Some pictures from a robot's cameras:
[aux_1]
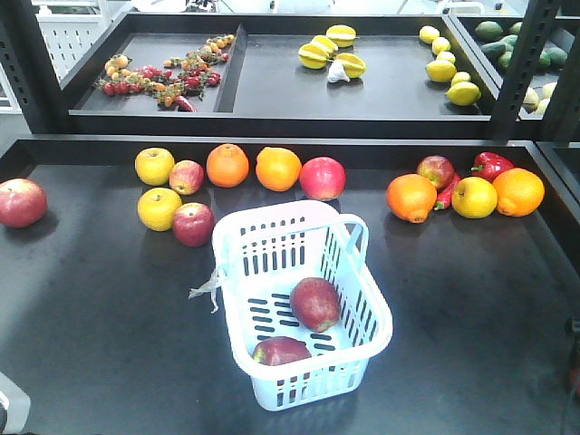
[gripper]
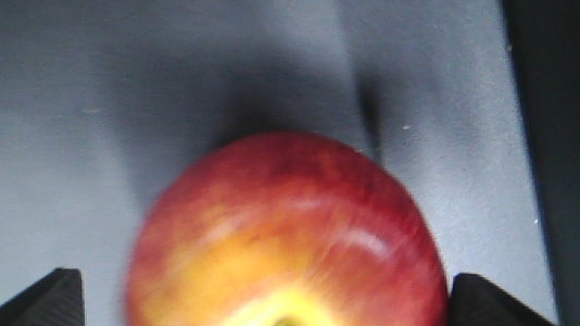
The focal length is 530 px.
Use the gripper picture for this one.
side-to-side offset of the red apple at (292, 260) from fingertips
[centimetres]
Right by 0.3 cm.
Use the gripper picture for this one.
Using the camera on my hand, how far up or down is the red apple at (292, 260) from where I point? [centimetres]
Up by 1.7 cm.
